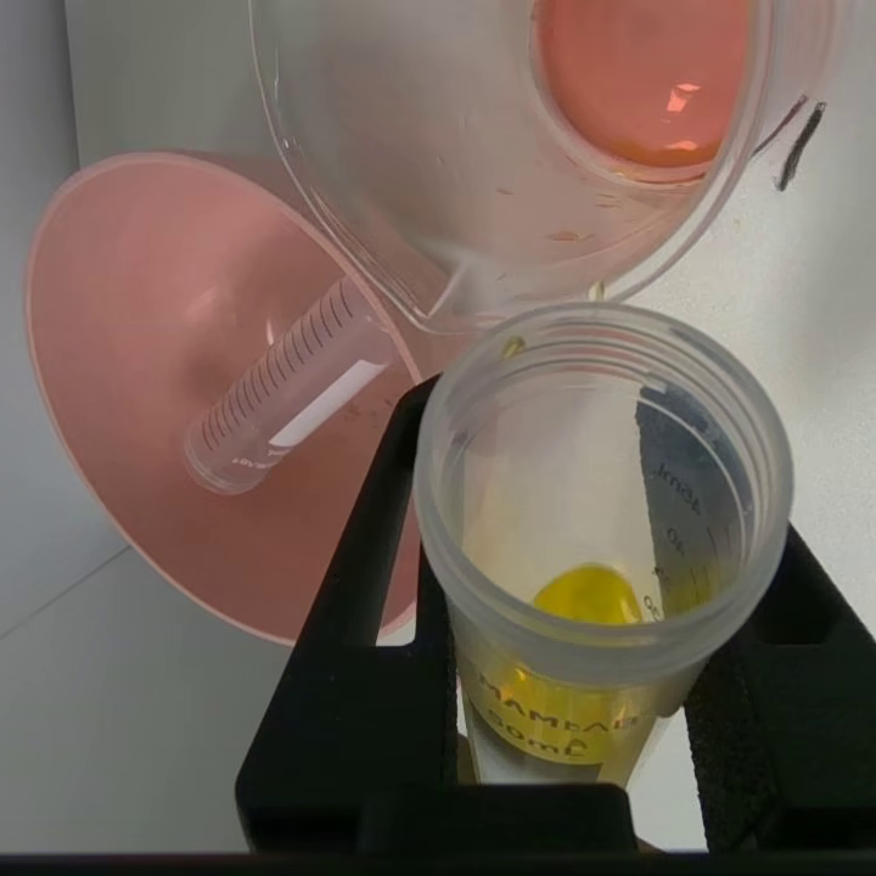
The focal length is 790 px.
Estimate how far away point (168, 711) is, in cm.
50.8
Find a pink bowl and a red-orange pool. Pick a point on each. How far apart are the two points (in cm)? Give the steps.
Pink bowl: pixel (130, 366), depth ≈ 26.6 cm
Red-orange pool: pixel (647, 85), depth ≈ 19.8 cm
Gap across the image ≈ 17.5 cm
Depth gap = 26.6 − 19.8 = 6.8 cm
Distance = √(gap across the image² + depth gap²) = √(17.5² + 6.8²) = 18.8 cm
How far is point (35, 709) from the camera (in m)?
0.398
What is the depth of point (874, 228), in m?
0.194
